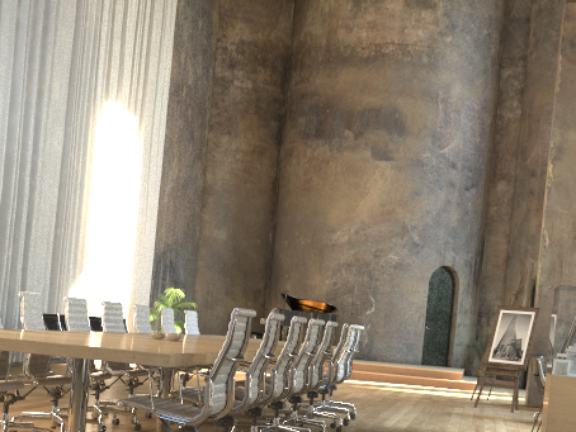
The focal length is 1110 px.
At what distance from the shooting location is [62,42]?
16.7 meters

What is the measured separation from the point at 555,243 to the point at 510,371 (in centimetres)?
277

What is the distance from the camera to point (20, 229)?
50.5 feet

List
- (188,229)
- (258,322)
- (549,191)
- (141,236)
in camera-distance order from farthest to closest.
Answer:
1. (258,322)
2. (188,229)
3. (141,236)
4. (549,191)

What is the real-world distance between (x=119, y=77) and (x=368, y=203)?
25.4 feet

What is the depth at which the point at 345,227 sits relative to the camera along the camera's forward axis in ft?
82.6

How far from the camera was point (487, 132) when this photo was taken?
26331mm

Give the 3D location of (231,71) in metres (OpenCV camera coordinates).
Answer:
(-1.32, -3.32, 26.43)

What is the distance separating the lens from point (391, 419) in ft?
40.7

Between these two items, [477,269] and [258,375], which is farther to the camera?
[477,269]

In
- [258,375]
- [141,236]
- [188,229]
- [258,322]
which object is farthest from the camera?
[258,322]

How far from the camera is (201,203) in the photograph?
25.9 m

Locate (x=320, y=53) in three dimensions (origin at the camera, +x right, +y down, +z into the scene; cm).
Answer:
(73, -368, 2617)

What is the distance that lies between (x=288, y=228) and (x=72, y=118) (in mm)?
9884

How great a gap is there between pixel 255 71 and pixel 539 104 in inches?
259

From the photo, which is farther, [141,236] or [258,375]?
[141,236]

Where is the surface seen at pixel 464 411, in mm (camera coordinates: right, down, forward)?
(2436, 2688, 15238)

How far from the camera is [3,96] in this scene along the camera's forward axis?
14782 mm

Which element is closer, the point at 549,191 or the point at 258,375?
the point at 258,375

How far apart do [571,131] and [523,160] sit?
8.08m

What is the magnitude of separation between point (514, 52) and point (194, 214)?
27.7 ft

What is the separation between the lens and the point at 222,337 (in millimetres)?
11814

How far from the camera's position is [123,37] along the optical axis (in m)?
19.3
